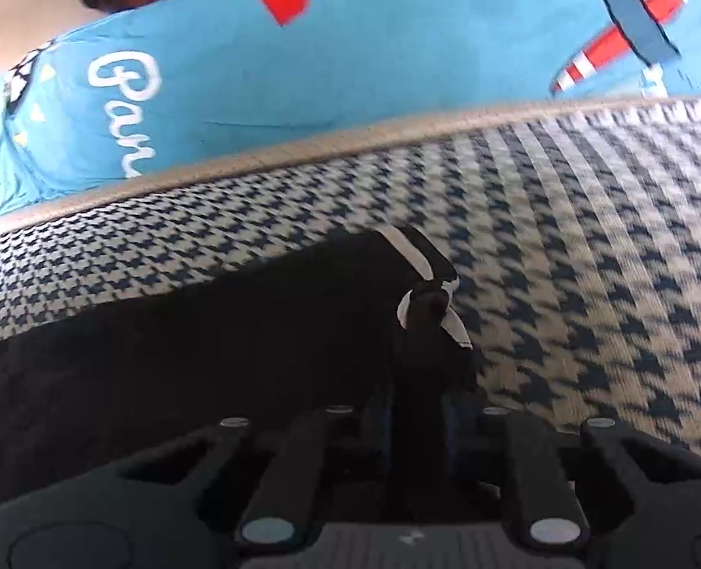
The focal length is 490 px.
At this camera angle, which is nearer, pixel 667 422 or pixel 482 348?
pixel 667 422

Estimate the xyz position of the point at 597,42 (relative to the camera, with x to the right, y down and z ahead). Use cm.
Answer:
(20.3, -20.6, 33.7)

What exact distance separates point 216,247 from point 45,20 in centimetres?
168.9

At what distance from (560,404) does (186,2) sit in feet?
1.415

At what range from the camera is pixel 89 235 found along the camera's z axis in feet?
1.214

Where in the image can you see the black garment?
(144,361)

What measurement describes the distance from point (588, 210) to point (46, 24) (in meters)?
1.853

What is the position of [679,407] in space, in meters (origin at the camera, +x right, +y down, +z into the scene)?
(0.120, 0.047, 0.147)

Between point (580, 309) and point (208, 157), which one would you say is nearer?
point (580, 309)

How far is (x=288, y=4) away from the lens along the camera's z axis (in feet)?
1.189

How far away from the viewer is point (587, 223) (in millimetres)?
240

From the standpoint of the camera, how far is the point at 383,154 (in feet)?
1.176

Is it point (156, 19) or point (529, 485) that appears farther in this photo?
point (156, 19)

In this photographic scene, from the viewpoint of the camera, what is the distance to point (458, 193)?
0.951 feet

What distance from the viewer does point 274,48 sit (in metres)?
0.376

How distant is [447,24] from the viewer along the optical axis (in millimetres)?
353

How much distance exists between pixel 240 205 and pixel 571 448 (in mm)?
304

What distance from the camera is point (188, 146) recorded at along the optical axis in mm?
416
